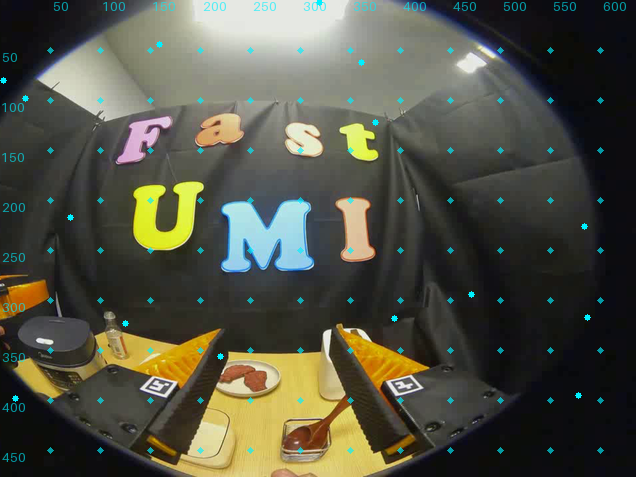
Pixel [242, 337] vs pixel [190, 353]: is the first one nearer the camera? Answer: no
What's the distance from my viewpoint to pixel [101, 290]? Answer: about 0.473 m
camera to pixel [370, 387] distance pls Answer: about 0.069 m
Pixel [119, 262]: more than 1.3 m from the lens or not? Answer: no
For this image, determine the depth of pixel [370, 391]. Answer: about 0.067 m
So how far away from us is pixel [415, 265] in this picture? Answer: about 0.871 m
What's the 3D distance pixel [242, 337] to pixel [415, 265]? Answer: about 0.791 m
